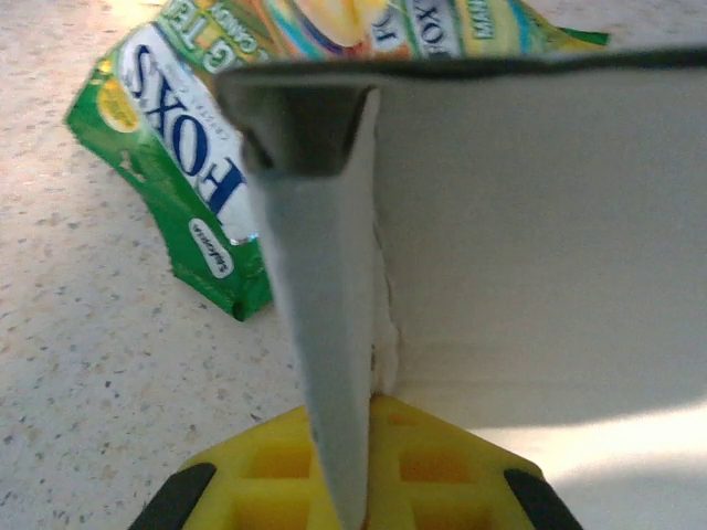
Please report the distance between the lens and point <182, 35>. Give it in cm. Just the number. 14.5
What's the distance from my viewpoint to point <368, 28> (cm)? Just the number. 12.7
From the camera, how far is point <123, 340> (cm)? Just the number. 15.1
